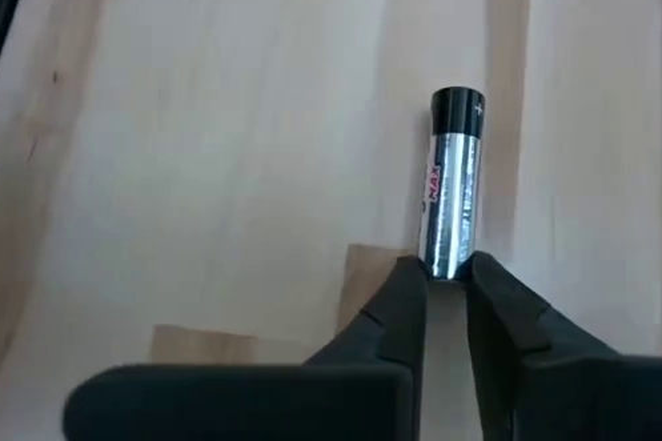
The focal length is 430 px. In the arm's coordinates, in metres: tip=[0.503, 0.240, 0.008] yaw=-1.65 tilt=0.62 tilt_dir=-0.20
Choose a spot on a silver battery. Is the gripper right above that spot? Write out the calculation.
Silver battery: pixel (449, 187)
Going straight down, the gripper lands at: (434, 276)
Error right in the picture ≈ 0.001 m
Error up in the picture ≈ 0.018 m
Picture right, in the arm's axes = (cos(yaw), sin(yaw)) = (cos(-1.65), sin(-1.65)) = (-0.079, -0.997)
Picture up, in the arm's axes = (-sin(yaw), cos(yaw)) = (0.997, -0.079)
Move = error right × picture right + error up × picture up = 0.001 × (-0.079, -0.997) + 0.018 × (0.997, -0.079) = (0.018, -0.002) m
New position = tip + move = (0.503, 0.240) + (0.018, -0.002) = (0.521, 0.238) m
Length of the move = √(0.018² + (-0.002)²) = 0.018 m
Lined up (within 0.02 m)? 0.018 < 0.02, so yes
